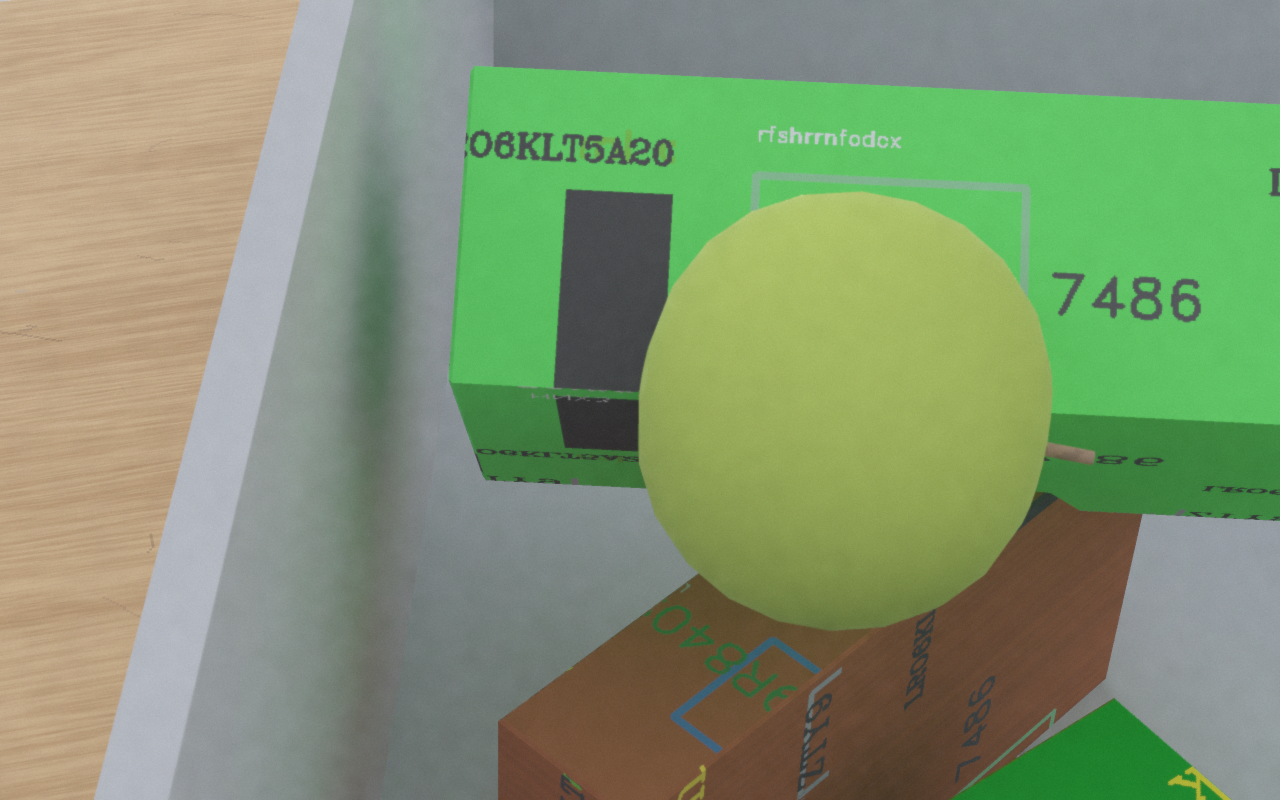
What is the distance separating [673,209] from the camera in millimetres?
522

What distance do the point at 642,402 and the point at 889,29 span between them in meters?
0.39

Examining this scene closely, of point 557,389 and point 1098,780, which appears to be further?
point 1098,780

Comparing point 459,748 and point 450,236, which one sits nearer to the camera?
point 459,748

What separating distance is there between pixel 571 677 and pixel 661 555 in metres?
0.16

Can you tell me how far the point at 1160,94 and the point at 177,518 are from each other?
0.51 m

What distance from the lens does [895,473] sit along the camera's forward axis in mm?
440

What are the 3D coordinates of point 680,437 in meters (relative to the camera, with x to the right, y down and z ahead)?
(0.007, 0.006, 0.452)

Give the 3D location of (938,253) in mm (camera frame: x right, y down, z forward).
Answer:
(50, -24, 452)

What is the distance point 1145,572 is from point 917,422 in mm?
283

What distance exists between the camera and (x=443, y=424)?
737 millimetres

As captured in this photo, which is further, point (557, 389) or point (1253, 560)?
point (1253, 560)

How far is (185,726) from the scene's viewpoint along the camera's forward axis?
14.66 inches

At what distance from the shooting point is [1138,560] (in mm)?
708

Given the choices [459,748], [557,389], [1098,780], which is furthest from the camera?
[459,748]

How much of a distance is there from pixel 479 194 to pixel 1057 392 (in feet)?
0.38

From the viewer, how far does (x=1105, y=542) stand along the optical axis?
0.63m

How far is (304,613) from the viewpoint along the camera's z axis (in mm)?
487

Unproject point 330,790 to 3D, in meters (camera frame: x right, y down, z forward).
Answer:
(-0.062, 0.078, 0.542)

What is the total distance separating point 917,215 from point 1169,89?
40.6 centimetres

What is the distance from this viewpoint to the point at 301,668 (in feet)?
1.60

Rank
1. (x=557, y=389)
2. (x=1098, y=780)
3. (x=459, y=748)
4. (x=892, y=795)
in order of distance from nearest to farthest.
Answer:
(x=557, y=389) < (x=1098, y=780) < (x=892, y=795) < (x=459, y=748)

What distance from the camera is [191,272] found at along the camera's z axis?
78.6 centimetres
